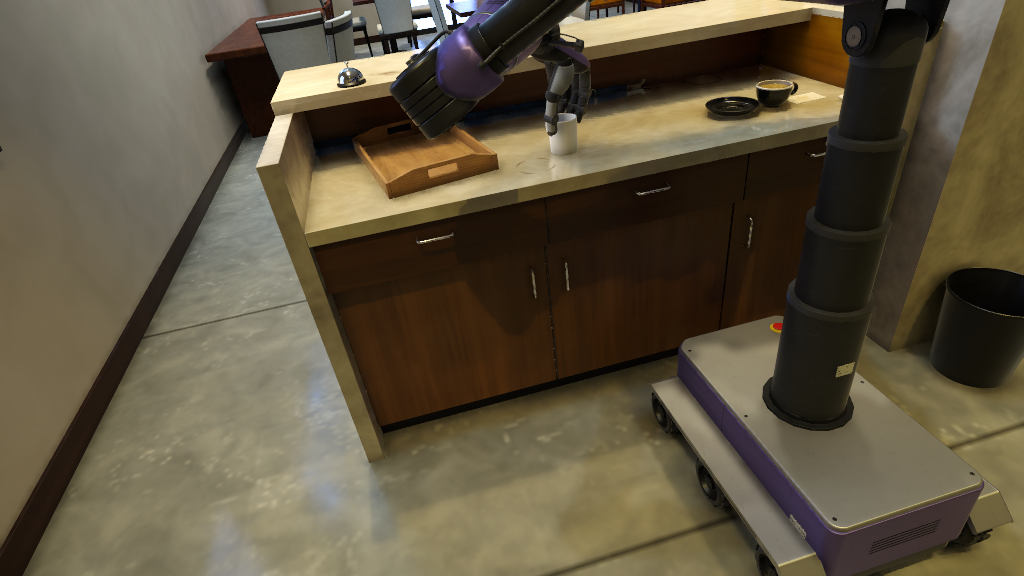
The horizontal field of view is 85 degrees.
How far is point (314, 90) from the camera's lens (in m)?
1.624

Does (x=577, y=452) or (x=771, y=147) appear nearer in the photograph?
(x=771, y=147)

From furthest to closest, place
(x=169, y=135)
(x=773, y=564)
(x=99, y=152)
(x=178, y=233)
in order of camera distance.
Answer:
(x=169, y=135) > (x=178, y=233) > (x=99, y=152) > (x=773, y=564)

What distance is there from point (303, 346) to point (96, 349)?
76.6 centimetres

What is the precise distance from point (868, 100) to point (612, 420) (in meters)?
1.154

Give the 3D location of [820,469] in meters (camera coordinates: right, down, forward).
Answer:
(0.685, 0.403, 1.244)

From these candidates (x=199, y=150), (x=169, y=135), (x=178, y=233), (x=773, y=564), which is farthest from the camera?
(x=199, y=150)

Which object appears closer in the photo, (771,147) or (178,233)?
(771,147)

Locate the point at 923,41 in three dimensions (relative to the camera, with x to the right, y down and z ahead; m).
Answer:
(0.678, -0.406, 0.924)

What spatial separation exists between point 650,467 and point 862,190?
952 millimetres

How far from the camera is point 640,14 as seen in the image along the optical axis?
2069 millimetres

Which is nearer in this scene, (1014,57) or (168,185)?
(1014,57)

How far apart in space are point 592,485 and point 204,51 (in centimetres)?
470.1

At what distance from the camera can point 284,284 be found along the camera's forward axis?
2768 millimetres

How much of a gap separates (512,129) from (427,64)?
938 mm

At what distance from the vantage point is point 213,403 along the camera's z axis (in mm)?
2089

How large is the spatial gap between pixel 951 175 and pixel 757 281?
585mm

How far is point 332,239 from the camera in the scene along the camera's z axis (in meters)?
1.355

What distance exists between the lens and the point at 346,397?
1.611m

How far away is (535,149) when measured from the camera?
162.5 centimetres

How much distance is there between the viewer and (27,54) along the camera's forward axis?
218.7 cm

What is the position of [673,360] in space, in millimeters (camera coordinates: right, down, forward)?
(576, 259, 1999)

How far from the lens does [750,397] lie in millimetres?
1446
